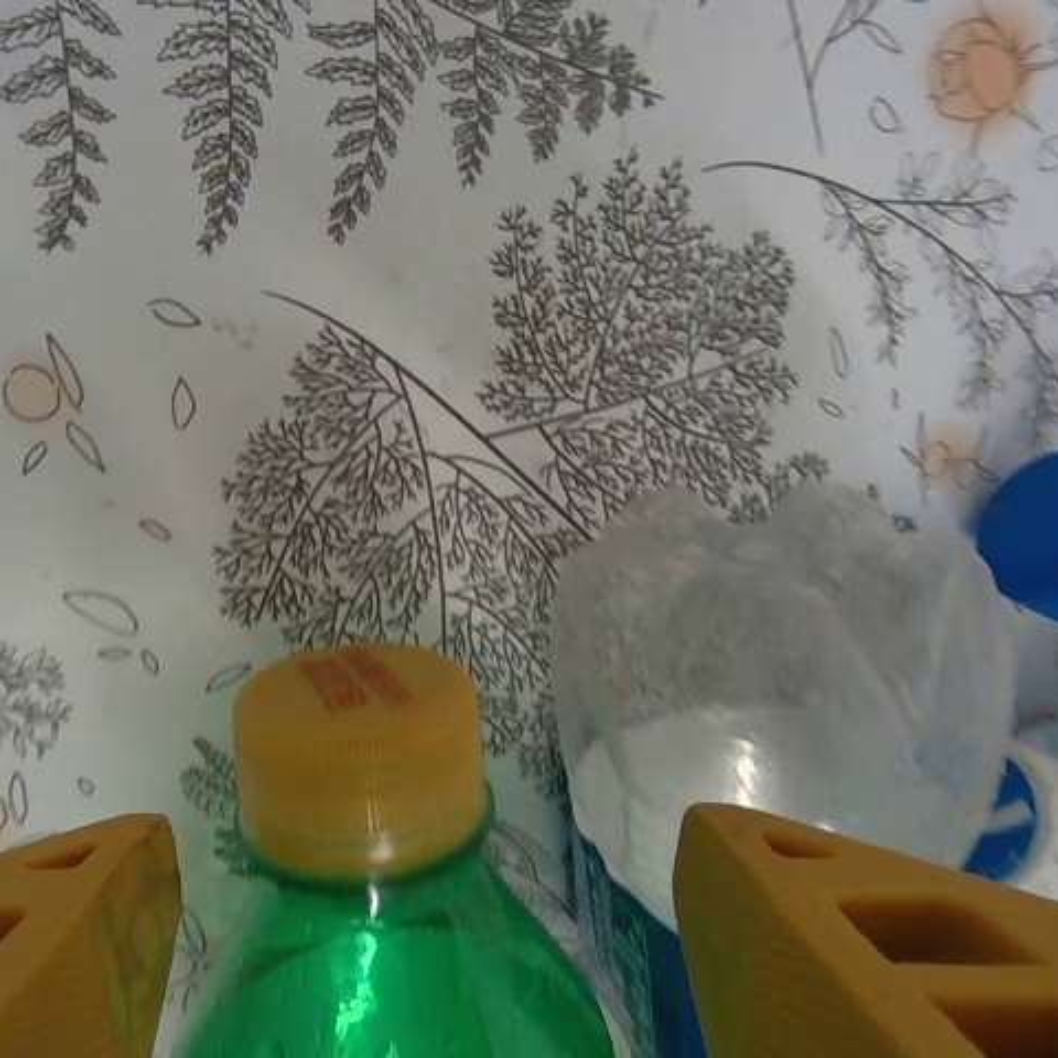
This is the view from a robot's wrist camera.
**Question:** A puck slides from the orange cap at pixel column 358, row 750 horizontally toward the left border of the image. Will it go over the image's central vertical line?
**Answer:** no

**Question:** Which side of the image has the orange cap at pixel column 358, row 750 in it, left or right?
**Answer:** left

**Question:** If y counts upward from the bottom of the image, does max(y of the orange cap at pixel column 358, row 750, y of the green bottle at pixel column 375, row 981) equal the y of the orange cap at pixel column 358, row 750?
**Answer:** yes

